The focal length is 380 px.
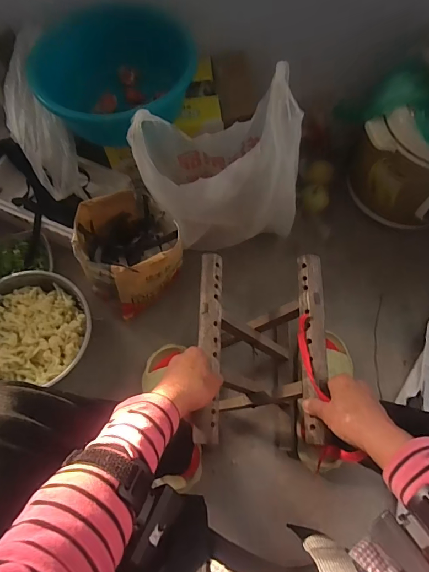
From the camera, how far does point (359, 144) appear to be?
0.936m

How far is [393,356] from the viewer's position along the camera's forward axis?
81.2 cm

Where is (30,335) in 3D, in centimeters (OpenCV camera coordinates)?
(-36.8, 10.0, 75.8)

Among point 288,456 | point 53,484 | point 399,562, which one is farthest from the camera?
point 288,456

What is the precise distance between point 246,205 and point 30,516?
1.970ft

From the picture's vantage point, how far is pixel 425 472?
35.1cm

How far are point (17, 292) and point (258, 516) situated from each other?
645mm

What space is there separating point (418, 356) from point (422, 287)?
0.157 metres

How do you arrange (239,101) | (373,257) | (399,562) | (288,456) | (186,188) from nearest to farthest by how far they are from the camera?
(399,562) < (186,188) < (288,456) < (239,101) < (373,257)

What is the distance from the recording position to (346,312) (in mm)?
847

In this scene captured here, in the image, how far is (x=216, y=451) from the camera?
73.1 cm

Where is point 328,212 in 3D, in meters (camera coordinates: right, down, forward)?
(0.278, -0.179, 0.923)

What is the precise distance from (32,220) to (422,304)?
2.886 ft

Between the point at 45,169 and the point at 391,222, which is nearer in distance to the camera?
the point at 45,169

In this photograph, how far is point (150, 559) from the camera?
1.094 feet

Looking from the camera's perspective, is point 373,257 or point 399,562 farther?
point 373,257

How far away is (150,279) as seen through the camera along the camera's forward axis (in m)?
0.713

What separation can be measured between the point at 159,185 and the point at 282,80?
25.4 centimetres

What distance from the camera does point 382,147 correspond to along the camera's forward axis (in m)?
0.747

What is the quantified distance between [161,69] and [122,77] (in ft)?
0.323

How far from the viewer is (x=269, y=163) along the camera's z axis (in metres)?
0.664

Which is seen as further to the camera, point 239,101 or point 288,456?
point 239,101

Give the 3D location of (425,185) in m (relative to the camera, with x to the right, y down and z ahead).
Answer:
(0.425, -0.202, 0.763)
